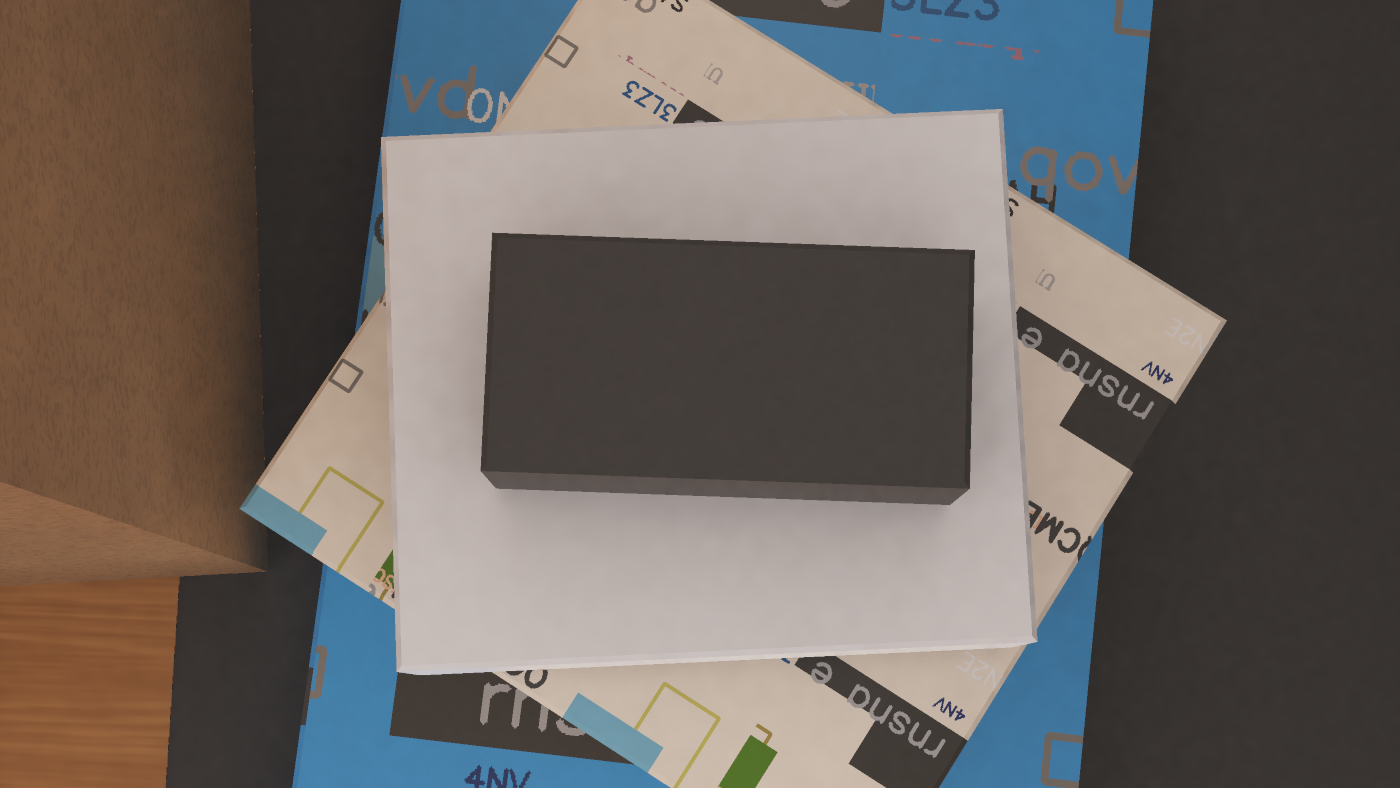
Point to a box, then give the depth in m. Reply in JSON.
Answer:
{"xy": [729, 369], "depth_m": 0.304}

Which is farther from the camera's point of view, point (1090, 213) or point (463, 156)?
point (1090, 213)

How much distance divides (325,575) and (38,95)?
0.460 ft

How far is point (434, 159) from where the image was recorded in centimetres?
33.4

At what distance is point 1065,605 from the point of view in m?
0.415

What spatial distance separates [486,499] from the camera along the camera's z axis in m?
0.328

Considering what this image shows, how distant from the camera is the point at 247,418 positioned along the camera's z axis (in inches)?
16.74

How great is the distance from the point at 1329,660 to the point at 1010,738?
0.067 meters

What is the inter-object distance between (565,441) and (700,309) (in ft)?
0.079

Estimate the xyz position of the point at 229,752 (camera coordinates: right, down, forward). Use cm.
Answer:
(-8.6, 6.5, 43.4)

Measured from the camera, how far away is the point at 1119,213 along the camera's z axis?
0.424 metres

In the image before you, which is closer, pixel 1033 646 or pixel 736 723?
pixel 736 723

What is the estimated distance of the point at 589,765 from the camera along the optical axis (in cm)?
41.1

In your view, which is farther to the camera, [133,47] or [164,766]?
[164,766]

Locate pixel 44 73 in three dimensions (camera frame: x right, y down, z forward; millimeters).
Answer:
(-82, -40, 298)

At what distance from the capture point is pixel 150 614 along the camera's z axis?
0.437m

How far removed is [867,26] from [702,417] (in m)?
0.146

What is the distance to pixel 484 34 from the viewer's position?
428mm
